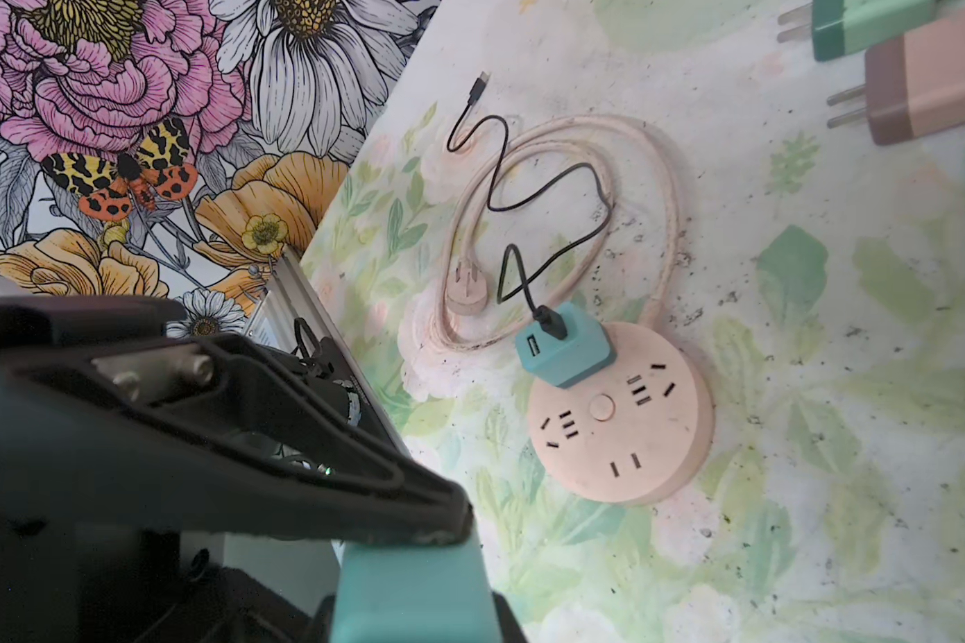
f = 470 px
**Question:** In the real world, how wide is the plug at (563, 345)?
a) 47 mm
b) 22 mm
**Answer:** a

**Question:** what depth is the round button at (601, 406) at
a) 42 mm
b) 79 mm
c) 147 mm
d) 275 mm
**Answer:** d

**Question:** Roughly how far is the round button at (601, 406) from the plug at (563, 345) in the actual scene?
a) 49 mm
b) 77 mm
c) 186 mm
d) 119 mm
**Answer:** a

